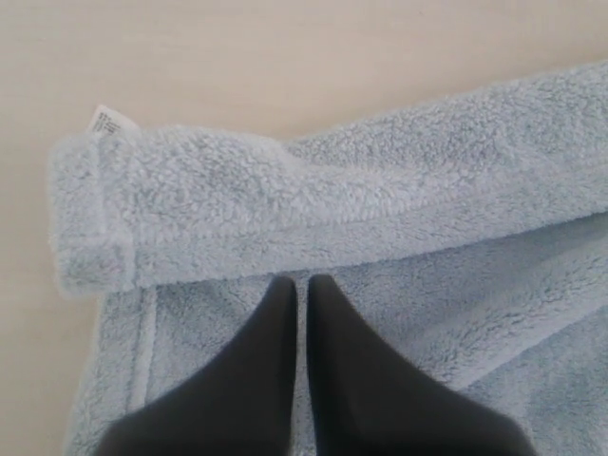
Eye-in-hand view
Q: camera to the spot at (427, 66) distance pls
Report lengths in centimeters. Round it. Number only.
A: 19
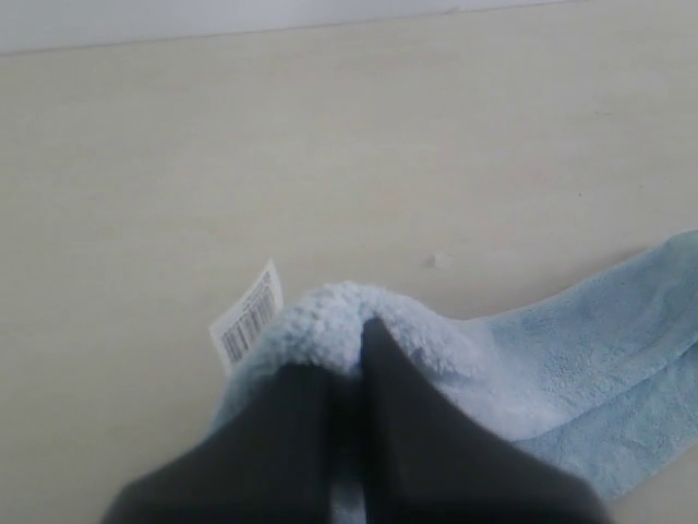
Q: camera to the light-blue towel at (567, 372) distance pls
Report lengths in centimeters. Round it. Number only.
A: 41
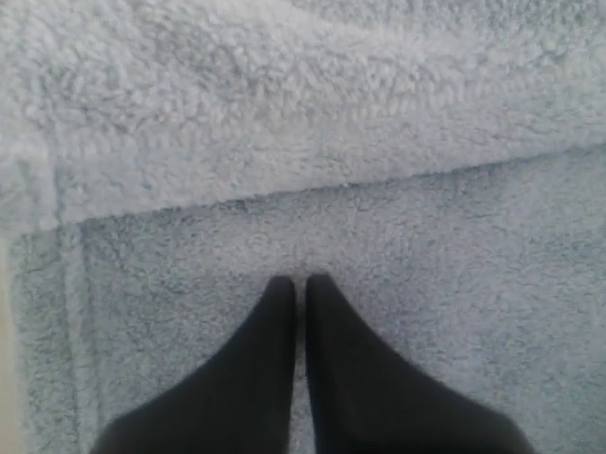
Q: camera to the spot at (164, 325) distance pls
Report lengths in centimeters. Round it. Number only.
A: 12
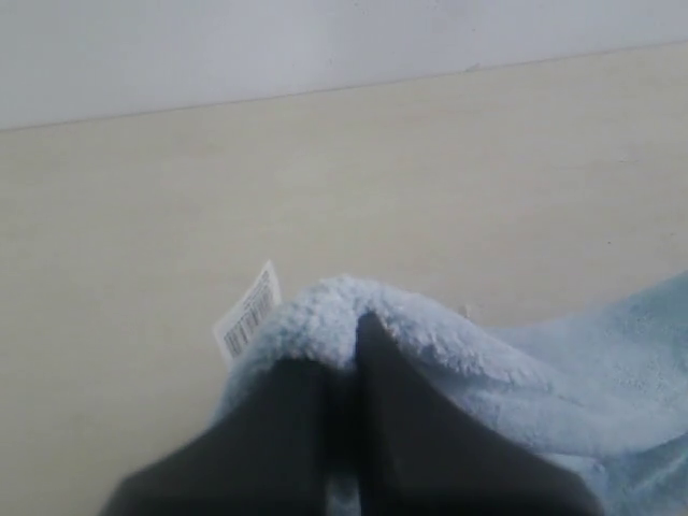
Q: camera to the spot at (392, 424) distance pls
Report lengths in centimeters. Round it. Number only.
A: 7
